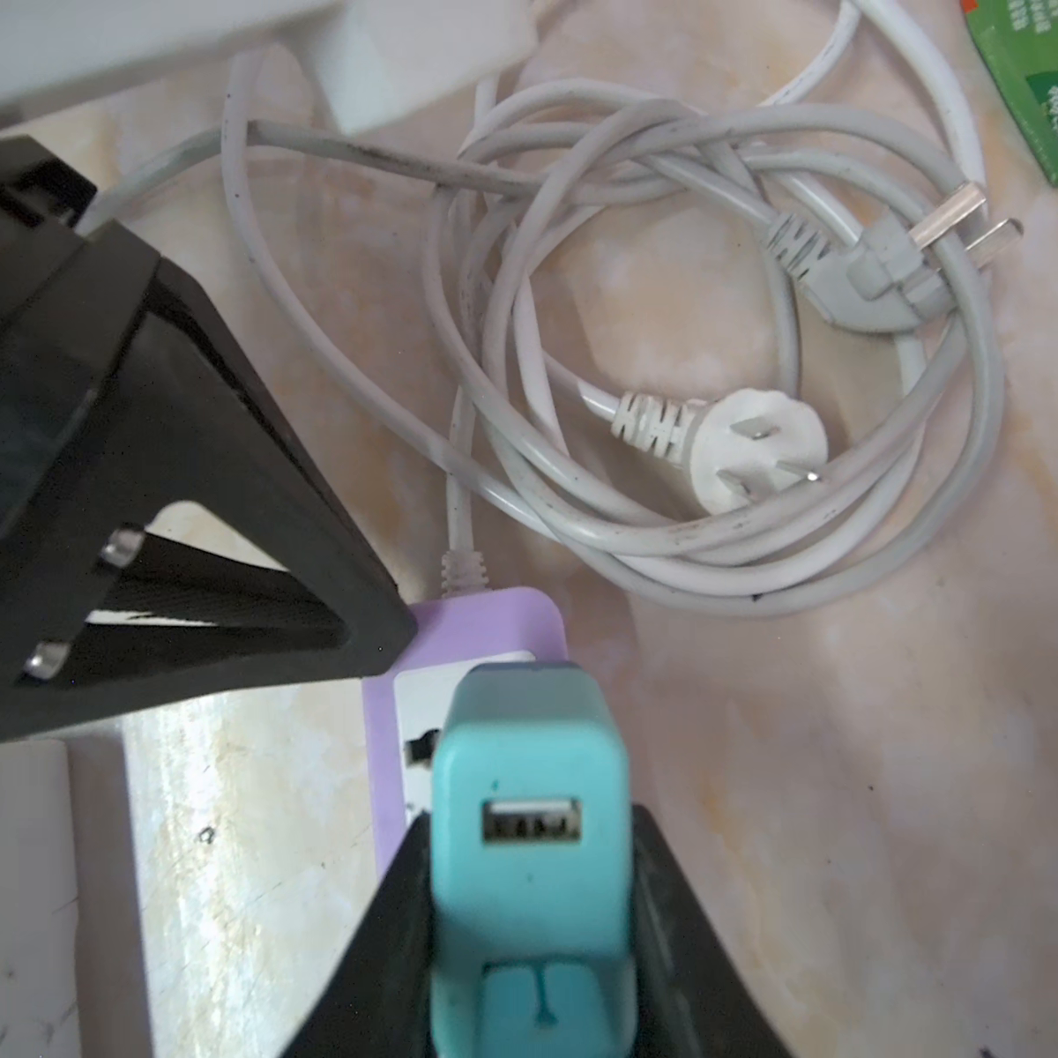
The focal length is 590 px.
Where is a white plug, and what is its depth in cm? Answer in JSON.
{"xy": [758, 435], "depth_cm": 14.6}
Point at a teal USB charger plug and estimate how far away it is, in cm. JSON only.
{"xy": [534, 982], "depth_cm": 7.0}
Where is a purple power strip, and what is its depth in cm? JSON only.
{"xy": [494, 622], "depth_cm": 14.1}
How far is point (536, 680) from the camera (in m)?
0.093
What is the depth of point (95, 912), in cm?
15.5
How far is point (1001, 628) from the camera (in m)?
0.169
